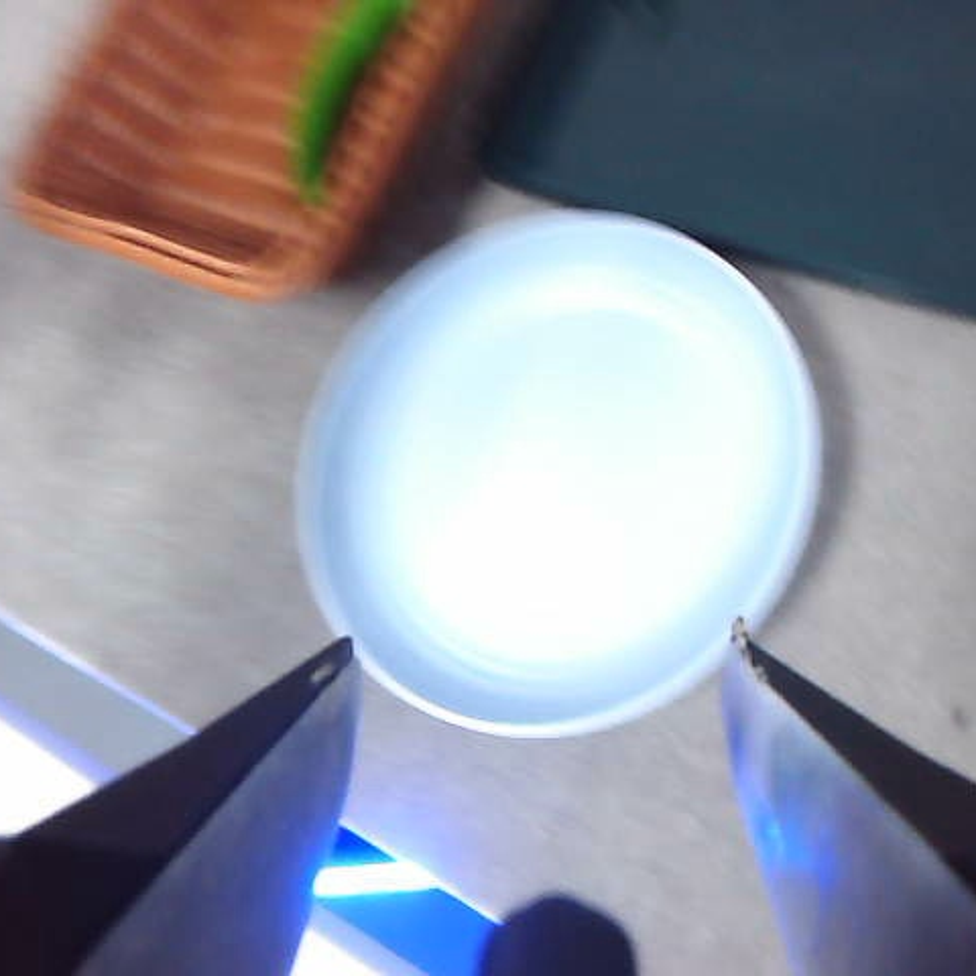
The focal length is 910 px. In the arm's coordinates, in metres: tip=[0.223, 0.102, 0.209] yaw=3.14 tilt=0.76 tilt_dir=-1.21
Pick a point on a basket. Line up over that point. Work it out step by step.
Basket: at (224, 161)
Where the gripper would land: (723, 743)
Gap right in the image: about -0.232 m
Gap up in the image: about 0.283 m
Image right, in the arm's axes = (cos(yaw), sin(yaw)) = (cos(3.14), sin(3.14)) = (-1.000, 0.002)
Image up, in the arm's axes = (-sin(yaw), cos(yaw)) = (-0.002, -1.000)
Move = gap right * image right + gap up * image up = -0.232 * (-1.000, 0.002) + 0.283 * (-0.002, -1.000) = (0.231, -0.283) m
Goal = tip + move = (0.223, 0.102) + (0.231, -0.283) = (0.454, -0.181) m
Distance to move = sqrt(0.231^2 + (-0.283)^2) = 0.365 m
Lined up before the move (within 0.02 m)? 0.365 >= 0.02, so no
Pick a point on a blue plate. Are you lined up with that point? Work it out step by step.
Blue plate: at (556, 468)
Where the gripper would land: (723, 743)
Gap right in the image: about -0.060 m
Gap up in the image: about 0.105 m
Image right, in the arm's axes = (cos(yaw), sin(yaw)) = (cos(3.14), sin(3.14)) = (-1.000, 0.002)
Image up, in the arm's axes = (-sin(yaw), cos(yaw)) = (-0.002, -1.000)
Move = gap right * image right + gap up * image up = -0.060 * (-1.000, 0.002) + 0.105 * (-0.002, -1.000) = (0.060, -0.105) m
Goal = tip + move = (0.223, 0.102) + (0.060, -0.105) = (0.283, -0.003) m
Distance to move = sqrt(0.060^2 + (-0.105)^2) = 0.121 m
Lined up (within 0.02 m)? 0.121 >= 0.02, so no
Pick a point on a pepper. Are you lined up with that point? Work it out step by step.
Pepper: at (340, 72)
Where the gripper would land: (723, 743)
Gap right in the image: about -0.146 m
Gap up in the image: about 0.282 m
Image right, in the arm's axes = (cos(yaw), sin(yaw)) = (cos(3.14), sin(3.14)) = (-1.000, 0.002)
Image up, in the arm's axes = (-sin(yaw), cos(yaw)) = (-0.002, -1.000)
Move = gap right * image right + gap up * image up = -0.146 * (-1.000, 0.002) + 0.282 * (-0.002, -1.000) = (0.145, -0.282) m
Goal = tip + move = (0.223, 0.102) + (0.145, -0.282) = (0.368, -0.180) m
Distance to move = sqrt(0.145^2 + (-0.282)^2) = 0.317 m
Lined up (within 0.02 m)? 0.317 >= 0.02, so no
